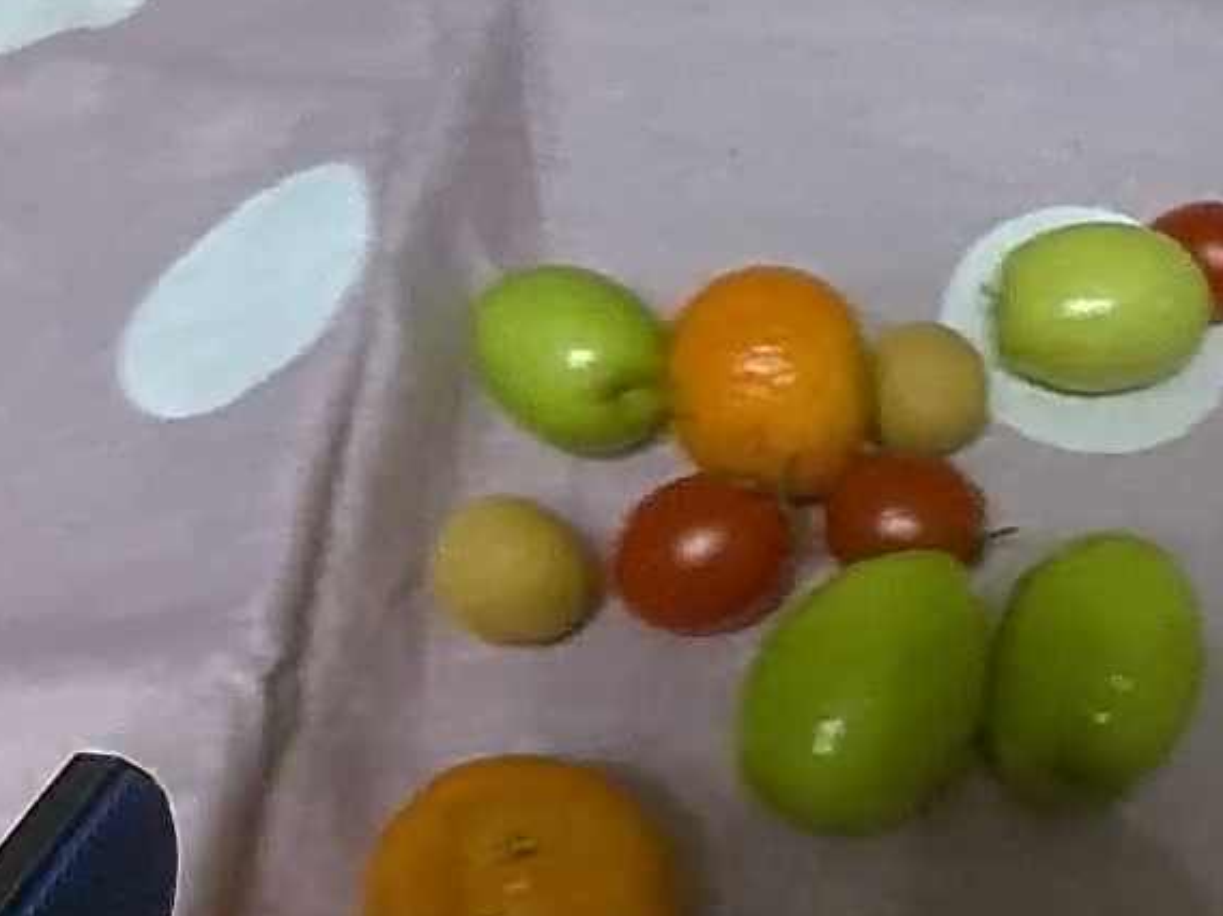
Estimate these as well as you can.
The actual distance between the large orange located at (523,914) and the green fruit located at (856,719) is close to six centimetres.
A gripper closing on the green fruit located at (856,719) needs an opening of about four centimetres.
